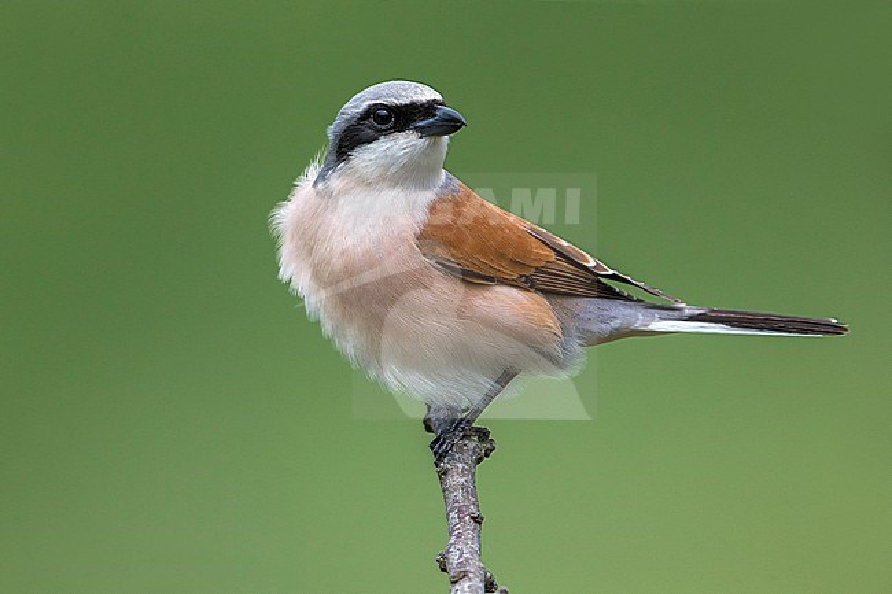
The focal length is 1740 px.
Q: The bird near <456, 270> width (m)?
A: 0.075
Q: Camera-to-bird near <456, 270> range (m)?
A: 0.471
